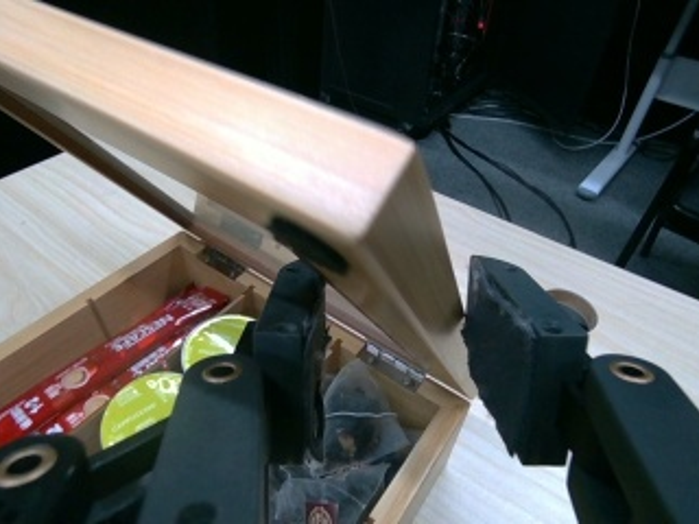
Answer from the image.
Operator: The spot at pixel <413, 94> — depth (mm)? Tell me briefly.
Robot: From the viewpoint of this photo, the spot at pixel <413, 94> is 1718 millimeters away.
Operator: The spot at pixel <566, 228> — depth (mm)? Tell me briefly.
Robot: From the viewpoint of this photo, the spot at pixel <566, 228> is 1502 millimeters away.
Operator: The spot at pixel <197, 400> — depth (mm)? Tell me briefly.
Robot: From the viewpoint of this photo, the spot at pixel <197, 400> is 62 millimeters away.
Operator: The spot at pixel <291, 407> — depth (mm)? Tell me briefly.
Robot: From the viewpoint of this photo, the spot at pixel <291, 407> is 73 millimeters away.
Operator: The spot at pixel <595, 348> — depth (mm)? Tell me briefly.
Robot: From the viewpoint of this photo, the spot at pixel <595, 348> is 373 millimeters away.
Operator: The spot at pixel <606, 112> — depth (mm)? Tell me briefly.
Robot: From the viewpoint of this photo, the spot at pixel <606, 112> is 1865 millimeters away.
Operator: In this image, is the spot at pixel <516, 293> over 40 millimeters away from the camera? Yes or no?
Robot: Yes
